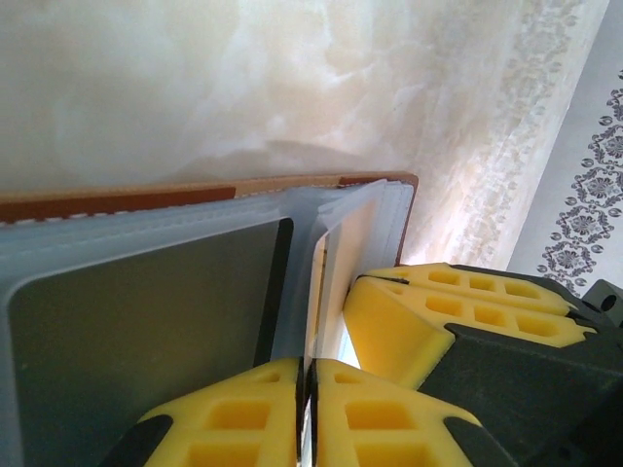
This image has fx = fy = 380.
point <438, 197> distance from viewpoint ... 19 cm
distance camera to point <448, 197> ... 21 cm
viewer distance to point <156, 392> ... 7 cm
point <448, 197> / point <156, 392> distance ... 18 cm
